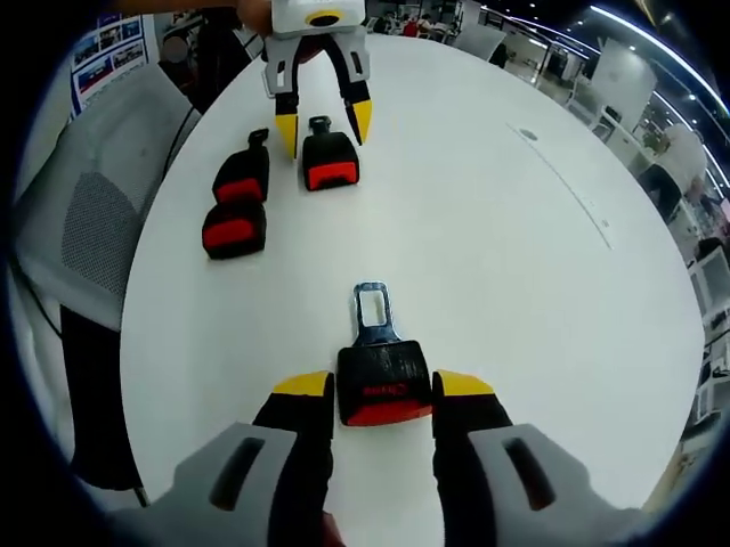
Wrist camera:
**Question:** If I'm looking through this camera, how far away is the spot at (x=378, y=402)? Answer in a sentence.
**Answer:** Seen from the camera, the spot at (x=378, y=402) lies at a depth of 10.3 cm.

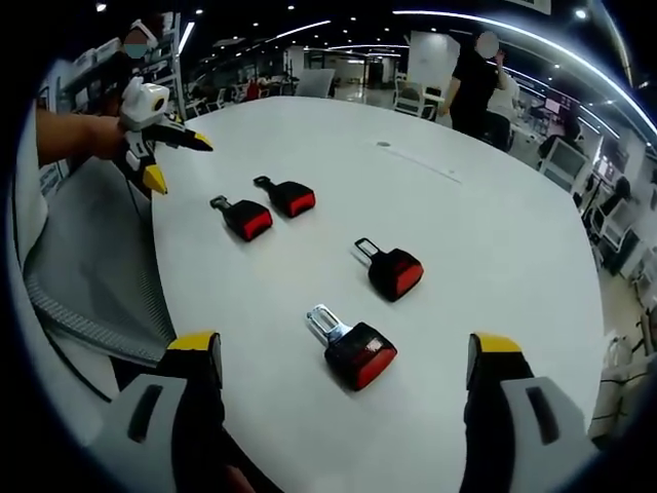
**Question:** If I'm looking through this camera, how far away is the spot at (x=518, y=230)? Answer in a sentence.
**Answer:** Seen from the camera, the spot at (x=518, y=230) lies at a depth of 34.9 cm.

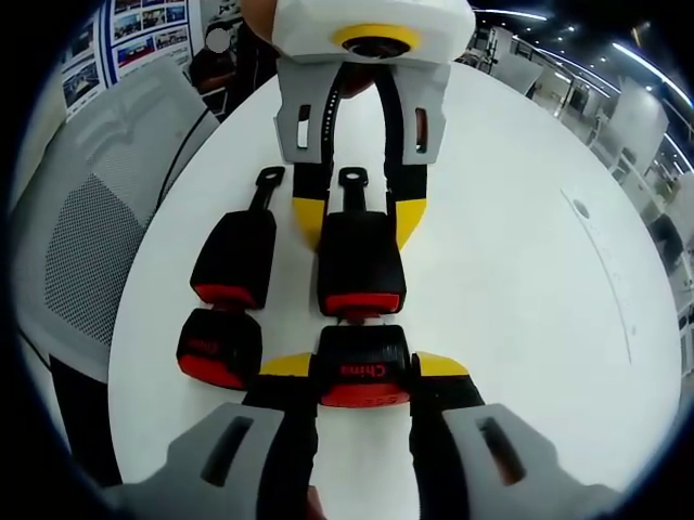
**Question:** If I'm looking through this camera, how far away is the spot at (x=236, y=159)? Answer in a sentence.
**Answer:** Seen from the camera, the spot at (x=236, y=159) lies at a depth of 25.3 cm.

